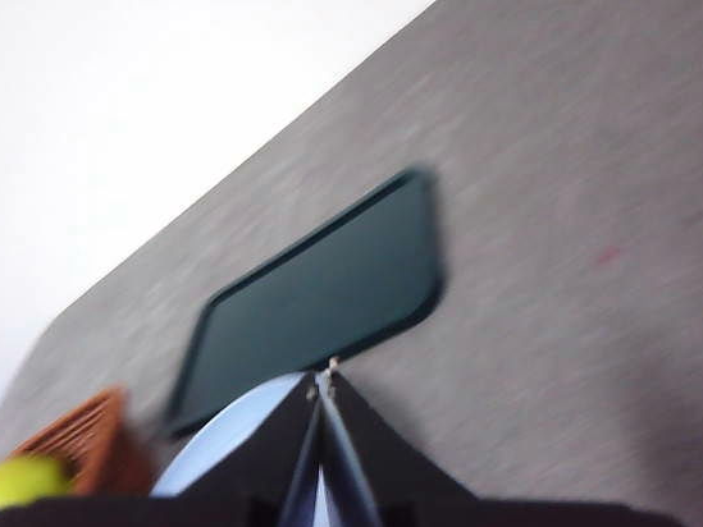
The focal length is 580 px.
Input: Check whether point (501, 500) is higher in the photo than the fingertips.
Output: No.
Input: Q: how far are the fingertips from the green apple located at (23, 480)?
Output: From the fingertips, the distance to the green apple located at (23, 480) comes to 40.4cm.
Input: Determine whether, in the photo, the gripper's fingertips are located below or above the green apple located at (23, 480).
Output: In the photo, the gripper's fingertips are above the green apple located at (23, 480).
